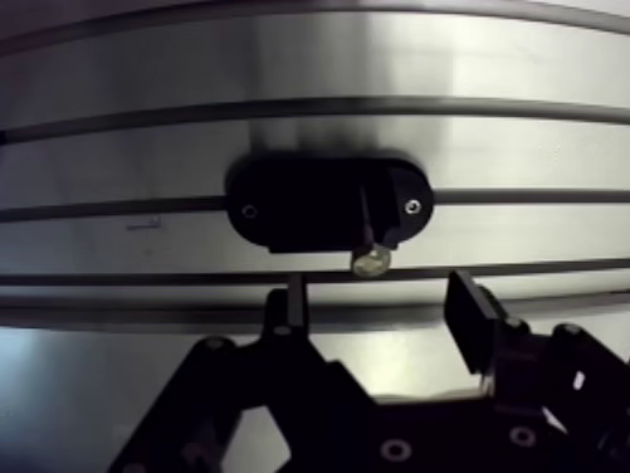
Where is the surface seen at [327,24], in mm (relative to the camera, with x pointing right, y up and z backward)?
(6, 94, -199)

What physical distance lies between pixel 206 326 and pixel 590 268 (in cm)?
24.8

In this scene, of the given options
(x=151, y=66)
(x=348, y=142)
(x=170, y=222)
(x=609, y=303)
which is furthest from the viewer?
(x=609, y=303)

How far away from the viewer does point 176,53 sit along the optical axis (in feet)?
0.670

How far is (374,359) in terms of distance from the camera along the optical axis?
29.7cm

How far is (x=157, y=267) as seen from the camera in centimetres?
27.0

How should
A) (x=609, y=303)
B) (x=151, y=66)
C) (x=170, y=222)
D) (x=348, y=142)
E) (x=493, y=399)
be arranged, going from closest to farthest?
1. (x=493, y=399)
2. (x=151, y=66)
3. (x=348, y=142)
4. (x=170, y=222)
5. (x=609, y=303)

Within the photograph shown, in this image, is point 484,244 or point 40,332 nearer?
point 484,244

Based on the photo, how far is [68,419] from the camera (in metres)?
0.343

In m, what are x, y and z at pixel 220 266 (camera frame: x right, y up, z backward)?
(-0.053, -0.017, -0.270)

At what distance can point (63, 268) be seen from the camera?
0.272 meters

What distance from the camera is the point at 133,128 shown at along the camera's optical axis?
0.225 meters

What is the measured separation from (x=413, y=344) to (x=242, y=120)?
16.8 centimetres

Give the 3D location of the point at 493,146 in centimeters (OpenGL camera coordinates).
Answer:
(9.1, 4.6, -23.2)

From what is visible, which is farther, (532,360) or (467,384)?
(467,384)

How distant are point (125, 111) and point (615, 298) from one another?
0.326 meters

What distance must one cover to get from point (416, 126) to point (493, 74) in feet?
0.152

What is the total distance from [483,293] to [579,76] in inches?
5.37

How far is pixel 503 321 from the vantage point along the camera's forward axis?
0.137 metres

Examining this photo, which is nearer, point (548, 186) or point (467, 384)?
point (548, 186)

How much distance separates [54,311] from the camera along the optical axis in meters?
0.289

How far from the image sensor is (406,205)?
23.7cm

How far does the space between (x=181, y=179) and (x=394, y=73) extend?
0.387 ft
